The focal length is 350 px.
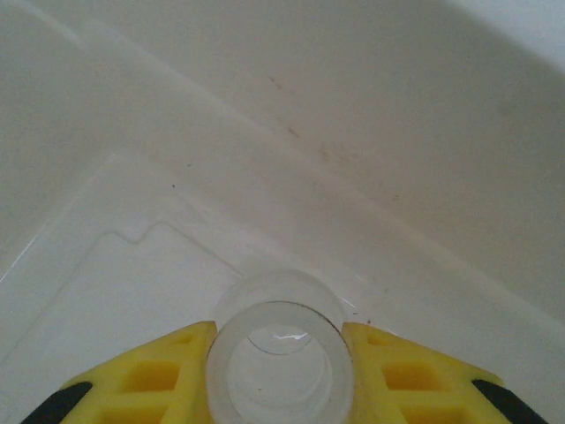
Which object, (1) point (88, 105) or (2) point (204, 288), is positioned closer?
(1) point (88, 105)

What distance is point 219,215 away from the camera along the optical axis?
0.19 meters

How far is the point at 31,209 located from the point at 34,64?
0.08 metres

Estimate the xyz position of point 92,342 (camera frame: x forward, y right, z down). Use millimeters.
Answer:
(181, -98, 68)

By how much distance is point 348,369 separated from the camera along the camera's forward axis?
0.249ft

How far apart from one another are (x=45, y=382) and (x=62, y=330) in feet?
0.09

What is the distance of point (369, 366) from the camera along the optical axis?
0.220 ft

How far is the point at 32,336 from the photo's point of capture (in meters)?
0.18

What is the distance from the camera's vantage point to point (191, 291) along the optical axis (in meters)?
0.19

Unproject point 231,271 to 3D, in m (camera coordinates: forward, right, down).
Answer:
(0.191, -0.025, 0.032)

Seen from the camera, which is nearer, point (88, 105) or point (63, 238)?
point (88, 105)

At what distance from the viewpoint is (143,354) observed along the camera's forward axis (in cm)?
7.3

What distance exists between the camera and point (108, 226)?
190 millimetres

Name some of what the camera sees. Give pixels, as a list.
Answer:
- clear glass flask (281, 354)

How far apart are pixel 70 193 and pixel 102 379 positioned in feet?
0.51

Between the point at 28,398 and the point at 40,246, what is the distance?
7.8 cm

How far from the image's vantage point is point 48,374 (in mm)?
177

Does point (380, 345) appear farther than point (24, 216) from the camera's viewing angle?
No
